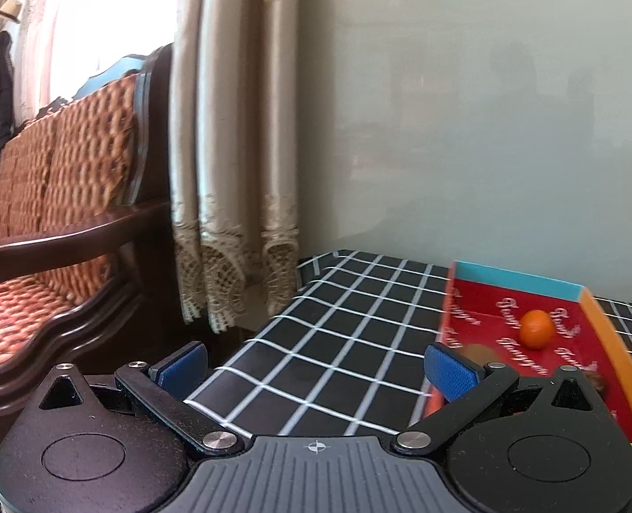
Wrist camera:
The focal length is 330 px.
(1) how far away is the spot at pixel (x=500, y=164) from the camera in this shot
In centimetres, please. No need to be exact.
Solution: about 44 cm
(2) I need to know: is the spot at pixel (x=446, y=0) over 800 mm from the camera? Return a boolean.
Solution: false
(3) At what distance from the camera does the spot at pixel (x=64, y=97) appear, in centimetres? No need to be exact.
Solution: about 80 cm
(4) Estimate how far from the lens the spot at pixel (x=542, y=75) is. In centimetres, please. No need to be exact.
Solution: about 36 cm
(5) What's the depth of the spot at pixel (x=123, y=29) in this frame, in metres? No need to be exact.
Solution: about 0.79 m
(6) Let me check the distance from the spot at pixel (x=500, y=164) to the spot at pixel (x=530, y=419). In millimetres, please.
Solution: about 480 mm
